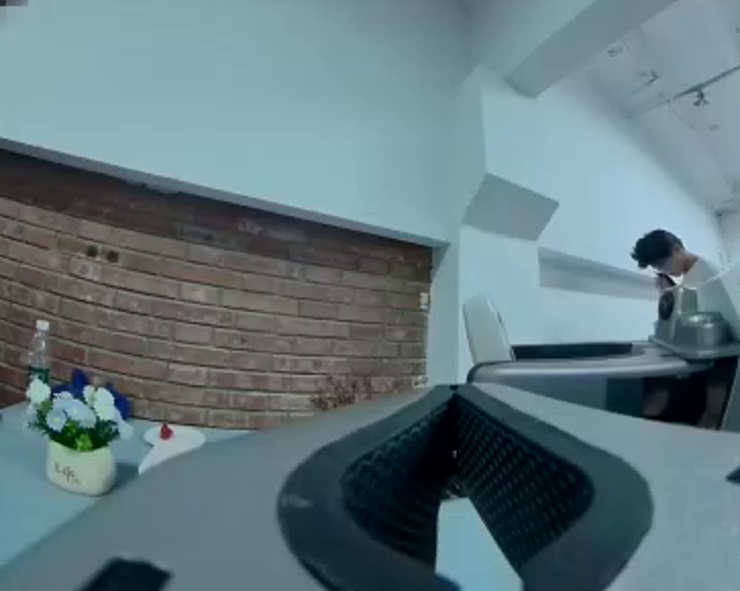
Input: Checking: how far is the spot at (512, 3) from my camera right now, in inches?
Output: 37.4in
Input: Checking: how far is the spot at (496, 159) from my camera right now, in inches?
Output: 36.5in
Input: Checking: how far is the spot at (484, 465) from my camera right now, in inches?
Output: 3.5in
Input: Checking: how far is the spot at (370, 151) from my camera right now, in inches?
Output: 39.8in
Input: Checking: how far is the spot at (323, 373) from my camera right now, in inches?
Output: 40.7in
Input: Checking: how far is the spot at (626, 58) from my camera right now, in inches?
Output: 54.3in
